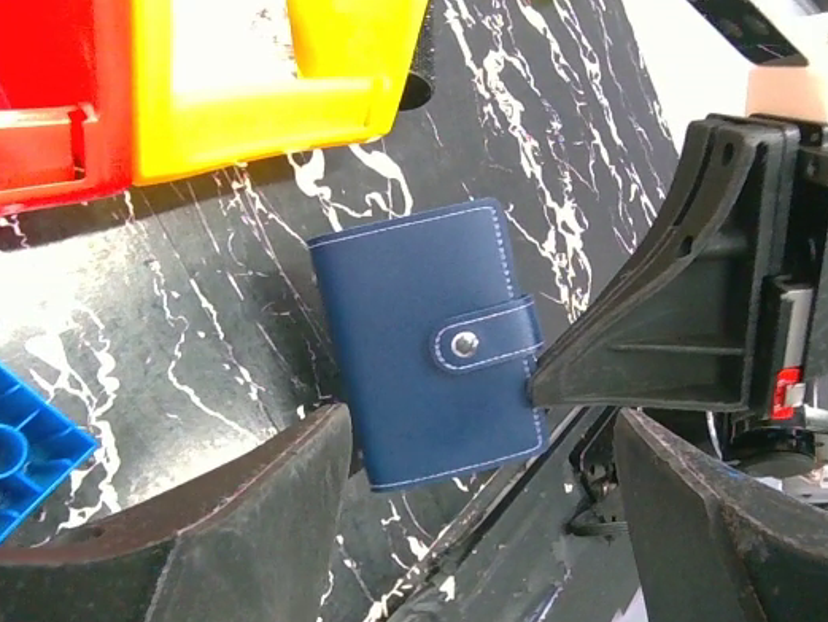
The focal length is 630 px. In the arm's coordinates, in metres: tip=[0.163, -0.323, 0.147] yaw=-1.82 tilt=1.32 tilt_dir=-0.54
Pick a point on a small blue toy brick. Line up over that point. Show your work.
Small blue toy brick: at (40, 446)
Going straight down, the gripper lands at: (216, 466)
Gap right in the picture ≈ -0.065 m
Gap up in the picture ≈ -0.004 m
Picture right, in the arm's axes = (cos(yaw), sin(yaw)) = (cos(-1.82), sin(-1.82)) = (-0.247, -0.969)
Picture up, in the arm's axes = (-sin(yaw), cos(yaw)) = (0.969, -0.247)
Move = gap right × picture right + gap up × picture up = -0.065 × (-0.247, -0.969) + (-0.004) × (0.969, -0.247) = (0.012, 0.064) m
New position = tip + move = (0.163, -0.323) + (0.012, 0.064) = (0.175, -0.259) m
Distance to move = √(0.012² + 0.064²) = 0.065 m
Already lined up (within 0.02 m)? 0.065 ≥ 0.02, so no
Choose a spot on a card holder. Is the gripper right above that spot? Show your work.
Card holder: at (434, 326)
Going straight down, the gripper lands at: (216, 466)
Gap right in the picture ≈ 0.045 m
Gap up in the picture ≈ 0.052 m
Picture right, in the arm's axes = (cos(yaw), sin(yaw)) = (cos(-1.82), sin(-1.82)) = (-0.247, -0.969)
Picture up, in the arm's axes = (-sin(yaw), cos(yaw)) = (0.969, -0.247)
Move = gap right × picture right + gap up × picture up = 0.045 × (-0.247, -0.969) + 0.052 × (0.969, -0.247) = (0.039, -0.056) m
New position = tip + move = (0.163, -0.323) + (0.039, -0.056) = (0.202, -0.379) m
Distance to move = √(0.039² + (-0.056)²) = 0.068 m
Lined up (within 0.02 m)? 0.068 ≥ 0.02, so no
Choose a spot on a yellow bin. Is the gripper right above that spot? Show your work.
Yellow bin: at (353, 13)
Going straight down, the gripper lands at: (216, 466)
Gap right in the picture ≈ 0.004 m
Gap up in the picture ≈ 0.182 m
Picture right, in the arm's axes = (cos(yaw), sin(yaw)) = (cos(-1.82), sin(-1.82)) = (-0.247, -0.969)
Picture up, in the arm's axes = (-sin(yaw), cos(yaw)) = (0.969, -0.247)
Move = gap right × picture right + gap up × picture up = 0.004 × (-0.247, -0.969) + 0.182 × (0.969, -0.247) = (0.175, -0.049) m
New position = tip + move = (0.163, -0.323) + (0.175, -0.049) = (0.338, -0.372) m
Distance to move = √(0.175² + (-0.049)²) = 0.182 m
Lined up (within 0.02 m)? 0.182 ≥ 0.02, so no
